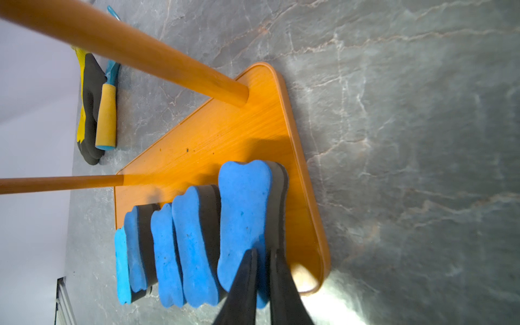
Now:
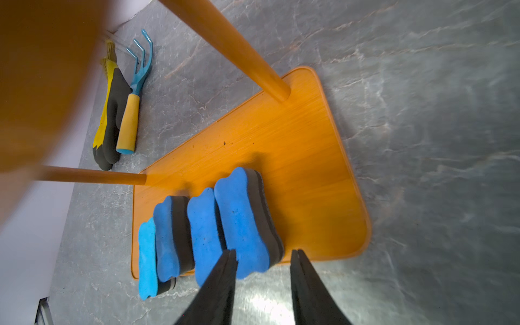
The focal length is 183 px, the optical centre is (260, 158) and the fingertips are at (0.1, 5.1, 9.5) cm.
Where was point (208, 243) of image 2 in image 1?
[168, 263]
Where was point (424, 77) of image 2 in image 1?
[418, 77]
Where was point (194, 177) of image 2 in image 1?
[162, 184]
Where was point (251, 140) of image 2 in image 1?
[212, 149]
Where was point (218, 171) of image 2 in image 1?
[183, 180]
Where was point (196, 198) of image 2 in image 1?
[158, 213]
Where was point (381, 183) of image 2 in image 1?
[355, 213]
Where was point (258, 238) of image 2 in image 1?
[208, 269]
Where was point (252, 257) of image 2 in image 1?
[204, 288]
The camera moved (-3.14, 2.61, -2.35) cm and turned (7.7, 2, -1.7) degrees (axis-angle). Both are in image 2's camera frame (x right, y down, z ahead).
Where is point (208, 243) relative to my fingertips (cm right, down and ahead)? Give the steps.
In image 1: (168, 263)
Lens distortion: small
With the camera's turn undone = (168, 263) rotated by (-7.7, -2, 1.7) degrees = (147, 298)
Disparity in x = 147 - 208 = -61 px
Pixels from centre = 147 - 260 = -113 px
Depth = (focal length * move right - pixels from centre * move ahead) / disparity = (183 * (-3.14) - (-113) * (-2.35)) / (-61) = (-574.62 - 265.55) / (-61) = -840.17 / (-61) = 13.8 cm
Right of the camera ≈ -4.0 cm
Down from the camera ≈ 6.0 cm
Offset = (right, down, depth) - fingertips = (-4.0, 6.0, 13.8) - (0.1, 5.1, 9.5) = (-4.1, 0.9, 4.3) cm
Between the fingers? no
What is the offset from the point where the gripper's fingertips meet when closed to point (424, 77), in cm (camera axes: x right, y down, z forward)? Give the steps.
In image 1: (418, 77)
Lens distortion: small
With the camera's turn undone = (418, 77) rotated by (-7.7, -2, 1.7) degrees = (402, 111)
Disparity in y = 111 - 77 = 34 px
Pixels from centre = 111 - 158 = -47 px
Depth = (focal length * move down - pixels from centre * move ahead) / disparity = (183 * 2.61 - (-47) * (-2.35)) / 34 = (477.63 - 110.45) / 34 = 367.18 / 34 = 10.8 cm
Right of the camera ≈ 9.7 cm
Down from the camera ≈ -4.5 cm
Offset = (right, down, depth) - fingertips = (9.7, -4.5, 10.8) - (0.1, 5.1, 9.5) = (9.6, -9.6, 1.3) cm
Between the fingers? no
